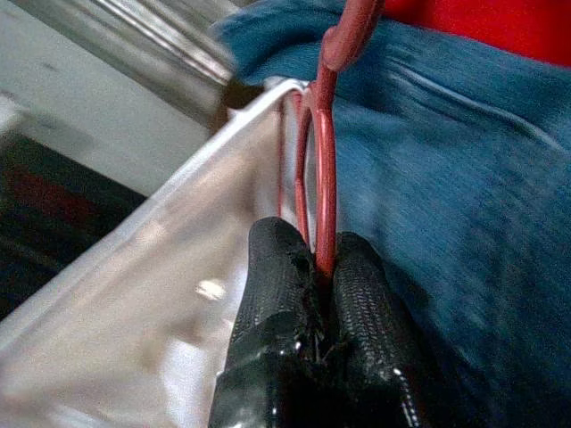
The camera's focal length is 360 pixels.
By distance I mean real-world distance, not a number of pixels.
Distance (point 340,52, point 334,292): 1.9 inches
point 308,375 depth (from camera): 2.2 inches
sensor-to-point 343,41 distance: 2.7 inches
